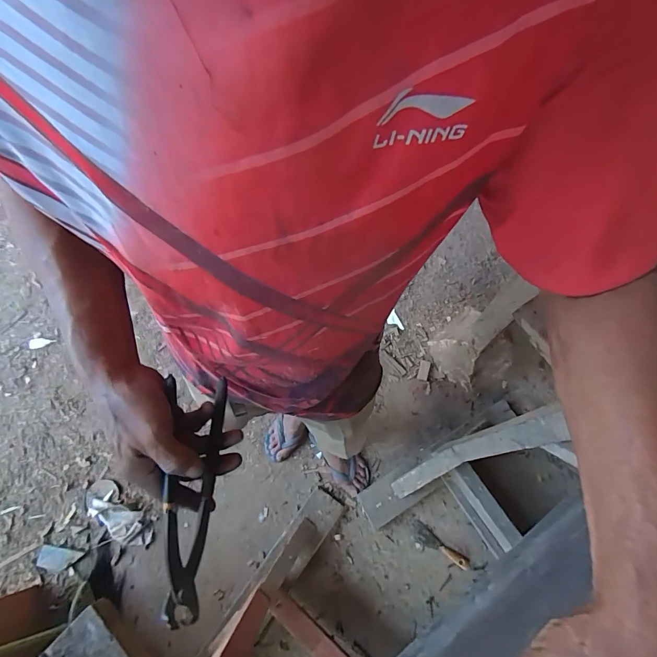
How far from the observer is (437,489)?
1.189m

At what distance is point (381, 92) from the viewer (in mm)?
169

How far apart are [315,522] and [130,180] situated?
116.0 cm

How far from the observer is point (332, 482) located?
1.205 meters

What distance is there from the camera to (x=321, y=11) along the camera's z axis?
5.32 inches

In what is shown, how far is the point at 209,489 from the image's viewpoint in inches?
14.66

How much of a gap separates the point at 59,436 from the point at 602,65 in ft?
5.015

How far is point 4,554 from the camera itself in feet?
3.650

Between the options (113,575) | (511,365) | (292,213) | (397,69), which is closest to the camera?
(397,69)

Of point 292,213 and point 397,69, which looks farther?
point 292,213

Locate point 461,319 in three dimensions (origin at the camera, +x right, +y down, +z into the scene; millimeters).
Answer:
(487, -33, 1364)

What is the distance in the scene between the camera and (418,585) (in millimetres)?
1108

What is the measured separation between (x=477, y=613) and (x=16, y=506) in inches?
54.97

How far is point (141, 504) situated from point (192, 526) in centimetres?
18.5

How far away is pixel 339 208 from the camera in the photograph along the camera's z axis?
0.209 metres

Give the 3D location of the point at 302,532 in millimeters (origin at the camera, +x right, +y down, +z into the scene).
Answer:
(-76, 598, 1096)

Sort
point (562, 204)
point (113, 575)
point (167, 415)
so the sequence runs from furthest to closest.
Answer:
point (113, 575) > point (167, 415) > point (562, 204)

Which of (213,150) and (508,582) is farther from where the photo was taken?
(508,582)

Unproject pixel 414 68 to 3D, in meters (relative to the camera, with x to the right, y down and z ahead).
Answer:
(0.038, -0.116, 0.167)

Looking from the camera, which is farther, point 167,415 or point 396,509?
point 396,509

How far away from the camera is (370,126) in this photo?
17.9cm

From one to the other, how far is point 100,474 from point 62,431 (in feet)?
0.654

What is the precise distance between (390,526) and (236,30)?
128.6 cm
